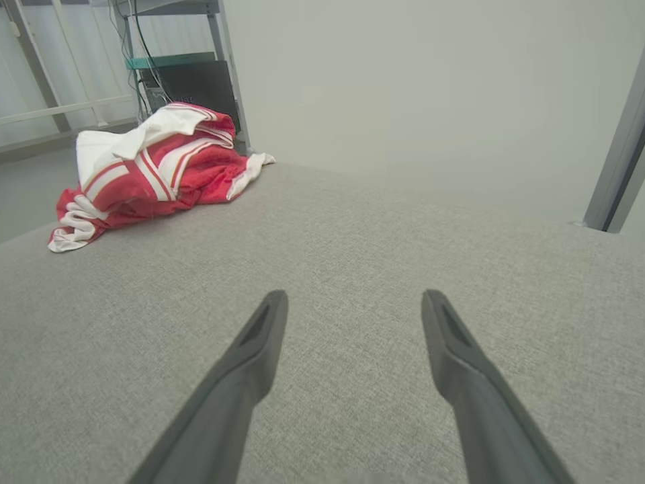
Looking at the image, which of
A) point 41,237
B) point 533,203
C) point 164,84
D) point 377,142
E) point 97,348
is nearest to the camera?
point 97,348

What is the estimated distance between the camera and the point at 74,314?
253mm

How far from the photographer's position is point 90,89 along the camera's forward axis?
9.054ft

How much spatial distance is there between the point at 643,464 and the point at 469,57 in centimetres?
65.3

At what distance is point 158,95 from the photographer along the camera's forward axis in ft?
6.70

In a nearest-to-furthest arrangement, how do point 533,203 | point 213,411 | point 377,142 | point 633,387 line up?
point 213,411 < point 633,387 < point 533,203 < point 377,142

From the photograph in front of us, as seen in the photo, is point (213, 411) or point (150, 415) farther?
point (150, 415)

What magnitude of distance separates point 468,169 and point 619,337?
557mm

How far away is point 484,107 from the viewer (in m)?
0.61

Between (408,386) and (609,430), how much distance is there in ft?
0.29

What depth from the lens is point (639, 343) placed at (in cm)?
16.7

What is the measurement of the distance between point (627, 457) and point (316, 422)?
13.5 centimetres

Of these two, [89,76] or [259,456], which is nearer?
[259,456]

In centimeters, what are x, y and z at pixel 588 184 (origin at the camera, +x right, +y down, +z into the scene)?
(45.4, -9.9, 53.4)

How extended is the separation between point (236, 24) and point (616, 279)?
1090 millimetres

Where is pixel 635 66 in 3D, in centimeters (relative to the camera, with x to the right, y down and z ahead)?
(44.5, -25.2, 44.2)

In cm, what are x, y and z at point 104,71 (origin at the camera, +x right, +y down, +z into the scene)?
(-172.4, -134.7, 281.3)

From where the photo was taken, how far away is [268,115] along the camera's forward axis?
1046 millimetres

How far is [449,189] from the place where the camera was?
0.72 m

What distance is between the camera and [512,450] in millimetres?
53

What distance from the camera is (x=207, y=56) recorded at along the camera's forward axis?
2.18 meters

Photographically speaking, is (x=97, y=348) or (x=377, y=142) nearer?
(x=97, y=348)

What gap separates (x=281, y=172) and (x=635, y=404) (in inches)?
18.77
